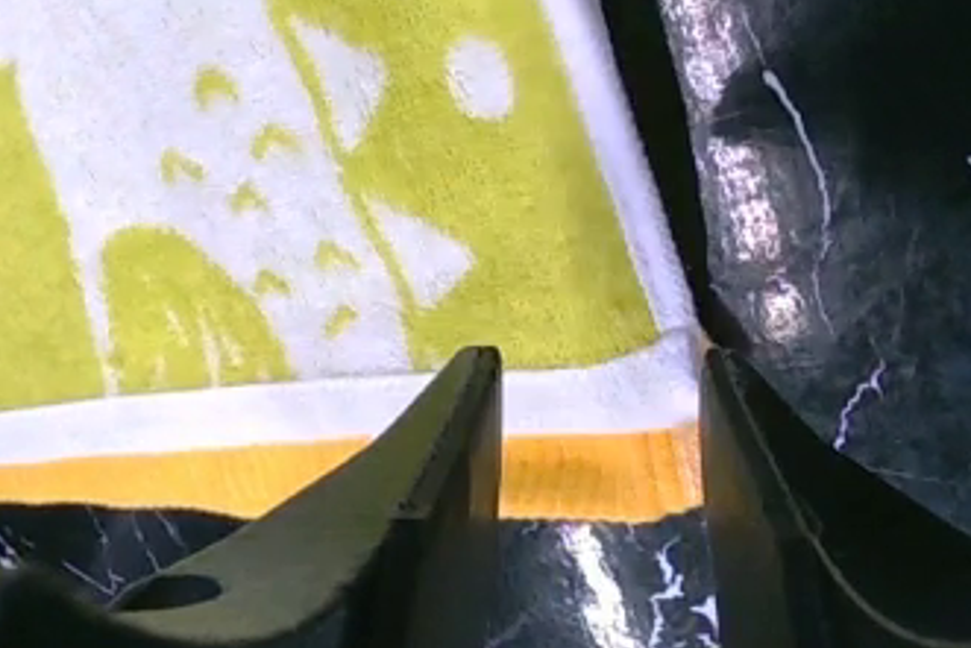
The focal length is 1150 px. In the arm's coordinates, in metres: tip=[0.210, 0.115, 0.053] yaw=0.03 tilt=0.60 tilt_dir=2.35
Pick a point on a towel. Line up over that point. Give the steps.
Towel: pixel (142, 86)
Spot straight below the gripper: (716, 244)
Gap right in the image ≈ -0.109 m
Gap up in the image ≈ 0.016 m
Image right, in the arm's axes = (cos(yaw), sin(yaw)) = (cos(0.03), sin(0.03)) = (1.000, 0.030)
Image up, in the arm's axes = (-sin(yaw), cos(yaw)) = (-0.030, 1.000)
Move = gap right * image right + gap up * image up = -0.109 * (1.000, 0.030) + 0.016 * (-0.030, 1.000) = (-0.109, 0.013) m
Goal = tip + move = (0.210, 0.115) + (-0.109, 0.013) = (0.101, 0.128) m
Length of the move = sqrt((-0.109)^2 + 0.013^2) = 0.110 m
Already lined up (within 0.02 m)? 0.110 >= 0.02, so no
